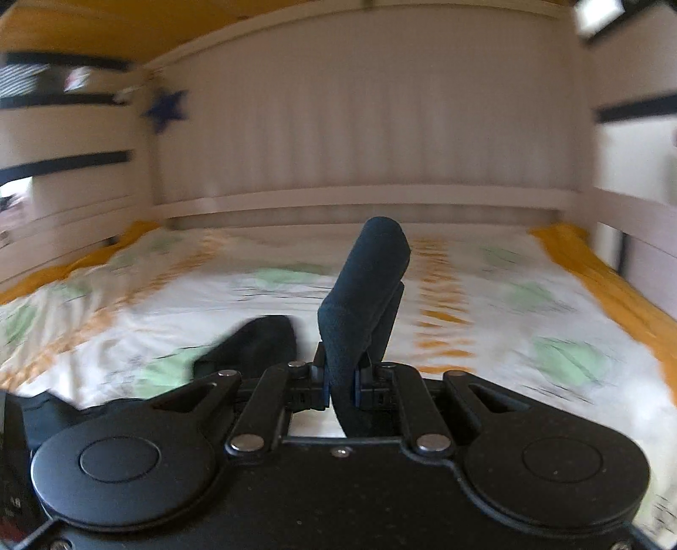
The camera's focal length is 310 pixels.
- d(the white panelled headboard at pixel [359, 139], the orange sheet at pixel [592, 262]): 34.1 inches.
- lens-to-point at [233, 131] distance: 45.6 inches.
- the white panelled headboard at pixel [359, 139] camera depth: 41.6 inches.
